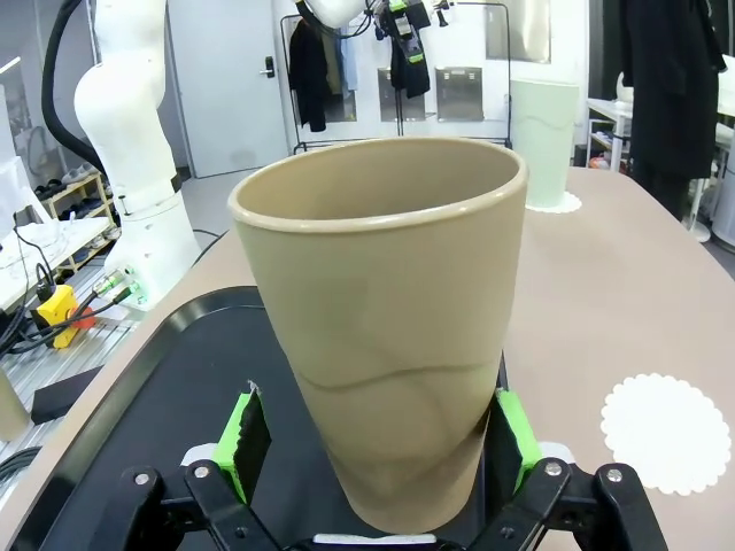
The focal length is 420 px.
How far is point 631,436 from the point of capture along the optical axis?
0.667ft

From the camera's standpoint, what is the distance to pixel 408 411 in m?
0.108

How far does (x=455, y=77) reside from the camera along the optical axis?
3419 millimetres

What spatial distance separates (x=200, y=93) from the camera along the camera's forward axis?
3.558 metres

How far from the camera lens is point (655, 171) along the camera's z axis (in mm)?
1596

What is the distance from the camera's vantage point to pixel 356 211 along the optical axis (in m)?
0.143

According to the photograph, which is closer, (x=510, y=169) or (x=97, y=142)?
(x=510, y=169)

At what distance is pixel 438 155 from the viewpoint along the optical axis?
0.127m

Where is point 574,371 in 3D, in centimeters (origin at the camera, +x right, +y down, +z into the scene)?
(13.5, 5.7, 25.5)

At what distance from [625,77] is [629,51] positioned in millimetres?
185

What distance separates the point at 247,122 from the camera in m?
3.716

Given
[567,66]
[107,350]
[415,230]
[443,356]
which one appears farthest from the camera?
[567,66]

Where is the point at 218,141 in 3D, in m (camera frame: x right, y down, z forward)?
(-1.555, -1.451, 3.820)

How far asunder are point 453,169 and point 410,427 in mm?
79

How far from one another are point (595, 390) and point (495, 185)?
19.1 cm

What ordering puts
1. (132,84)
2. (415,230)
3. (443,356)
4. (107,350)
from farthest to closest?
(107,350) → (132,84) → (443,356) → (415,230)

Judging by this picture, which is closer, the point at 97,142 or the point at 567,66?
the point at 97,142

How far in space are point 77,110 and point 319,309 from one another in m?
0.542

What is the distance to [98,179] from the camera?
8.161ft

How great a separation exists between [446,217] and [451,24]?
392.3cm

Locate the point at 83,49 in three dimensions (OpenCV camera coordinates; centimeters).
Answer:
(-239.6, -195.0, 243.1)

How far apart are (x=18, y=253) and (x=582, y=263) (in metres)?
1.067

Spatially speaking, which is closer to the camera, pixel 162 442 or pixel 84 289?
pixel 162 442
